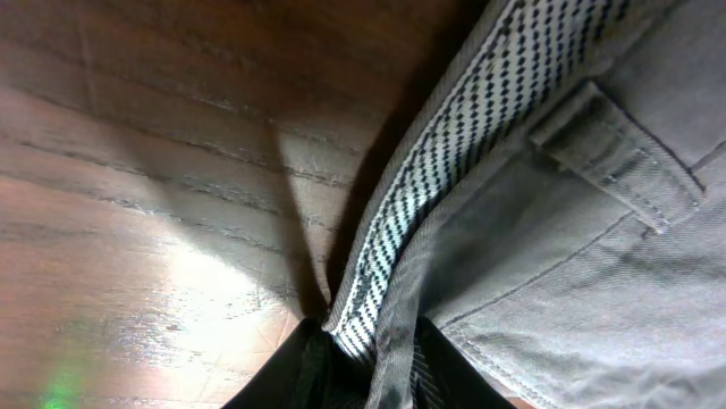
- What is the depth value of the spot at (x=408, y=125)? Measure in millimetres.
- I'd estimate 59 millimetres.
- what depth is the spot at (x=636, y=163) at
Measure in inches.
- Around 3.0 inches.
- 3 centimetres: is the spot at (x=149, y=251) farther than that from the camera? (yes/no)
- yes
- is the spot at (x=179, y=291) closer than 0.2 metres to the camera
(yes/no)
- yes
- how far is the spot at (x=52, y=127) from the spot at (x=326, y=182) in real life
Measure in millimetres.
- My estimate is 39 millimetres.
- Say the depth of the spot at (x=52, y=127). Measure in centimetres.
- Roughly 4.8 centimetres.
